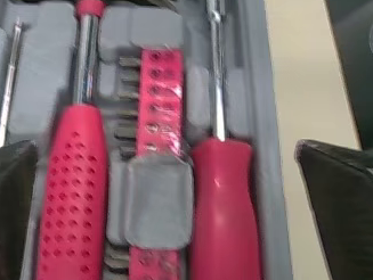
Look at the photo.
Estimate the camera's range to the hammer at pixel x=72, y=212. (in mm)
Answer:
151
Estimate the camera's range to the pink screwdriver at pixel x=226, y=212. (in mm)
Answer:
155
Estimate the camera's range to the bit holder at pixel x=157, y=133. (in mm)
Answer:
165
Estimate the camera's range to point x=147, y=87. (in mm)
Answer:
171
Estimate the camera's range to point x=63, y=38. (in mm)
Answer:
178
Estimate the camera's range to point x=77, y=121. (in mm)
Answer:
162
